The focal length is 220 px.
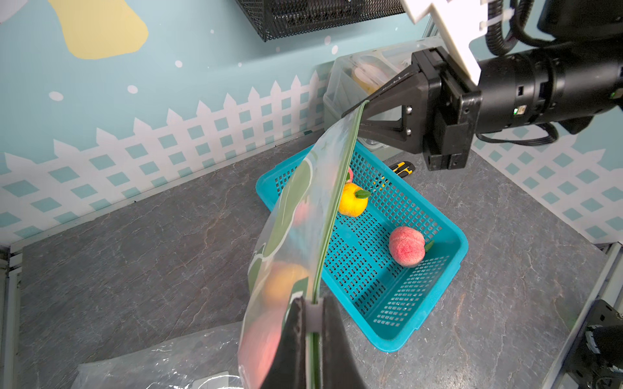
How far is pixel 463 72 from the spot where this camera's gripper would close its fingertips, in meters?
0.194

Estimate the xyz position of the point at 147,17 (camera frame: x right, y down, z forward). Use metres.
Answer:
(-0.261, -0.251, 0.339)

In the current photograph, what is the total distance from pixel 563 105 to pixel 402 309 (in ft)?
1.037

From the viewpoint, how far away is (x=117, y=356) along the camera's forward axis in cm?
34.4

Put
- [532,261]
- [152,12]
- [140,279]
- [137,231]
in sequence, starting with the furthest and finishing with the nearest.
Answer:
[532,261] → [137,231] → [140,279] → [152,12]

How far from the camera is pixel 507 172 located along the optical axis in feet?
2.290

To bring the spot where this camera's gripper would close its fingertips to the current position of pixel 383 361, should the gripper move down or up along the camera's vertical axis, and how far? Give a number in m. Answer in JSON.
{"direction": "down", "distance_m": 0.229}

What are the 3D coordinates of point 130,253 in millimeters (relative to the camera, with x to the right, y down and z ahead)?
(-363, 120, 430)

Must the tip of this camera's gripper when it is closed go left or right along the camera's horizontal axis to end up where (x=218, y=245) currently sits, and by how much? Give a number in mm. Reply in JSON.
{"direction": "left", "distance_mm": 200}

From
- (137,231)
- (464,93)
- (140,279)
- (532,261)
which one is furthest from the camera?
(532,261)

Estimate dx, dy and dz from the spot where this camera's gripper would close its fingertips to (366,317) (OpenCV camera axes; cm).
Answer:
(9.7, 17.7, 31.3)

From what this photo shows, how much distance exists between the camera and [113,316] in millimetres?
371

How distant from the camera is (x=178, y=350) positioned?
0.355 metres

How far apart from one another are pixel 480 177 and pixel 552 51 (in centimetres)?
57.7

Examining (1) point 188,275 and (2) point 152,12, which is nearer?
(2) point 152,12

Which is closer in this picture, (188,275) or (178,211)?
(188,275)

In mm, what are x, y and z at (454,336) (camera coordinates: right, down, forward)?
(261, 259, 405)

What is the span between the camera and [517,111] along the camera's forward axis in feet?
0.563

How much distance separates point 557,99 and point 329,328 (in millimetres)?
224

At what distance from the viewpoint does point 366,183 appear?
537 mm

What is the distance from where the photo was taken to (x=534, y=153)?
62.9 cm

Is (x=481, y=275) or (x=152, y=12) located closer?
(x=152, y=12)

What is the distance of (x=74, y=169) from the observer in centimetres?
41.4

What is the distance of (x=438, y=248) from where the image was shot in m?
0.436

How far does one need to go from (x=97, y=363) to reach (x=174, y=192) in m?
0.302

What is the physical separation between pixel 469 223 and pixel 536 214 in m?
0.212

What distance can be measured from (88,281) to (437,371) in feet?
2.095
